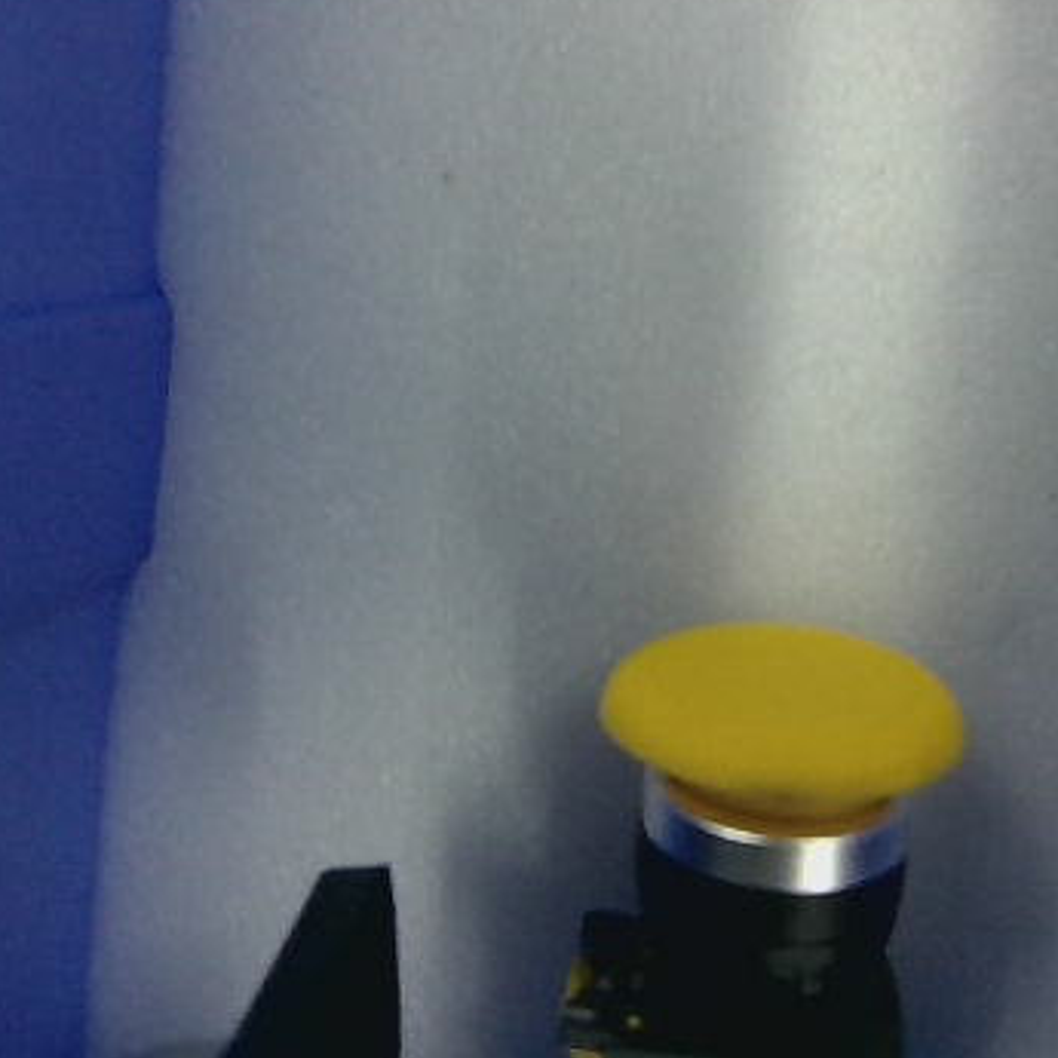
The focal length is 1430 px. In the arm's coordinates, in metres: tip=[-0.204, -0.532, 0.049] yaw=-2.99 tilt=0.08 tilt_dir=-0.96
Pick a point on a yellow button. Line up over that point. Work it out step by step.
Yellow button: pixel (801, 725)
Where the gripper would land: (779, 909)
Gap right in the picture ≈ 0.002 m
Gap up in the picture ≈ 0.022 m
Picture right, in the arm's axes = (cos(yaw), sin(yaw)) = (cos(-2.99), sin(-2.99)) = (-0.989, -0.151)
Picture up, in the arm's axes = (-sin(yaw), cos(yaw)) = (0.151, -0.989)
Move = gap right × picture right + gap up × picture up = 0.002 × (-0.989, -0.151) + 0.022 × (0.151, -0.989) = (0.001, -0.022) m
New position = tip + move = (-0.204, -0.532) + (0.001, -0.022) = (-0.203, -0.554) m
Distance to move = √(0.001² + (-0.022)²) = 0.022 m
Lined up before the move (within 0.02 m)? 0.022 ≥ 0.02, so no
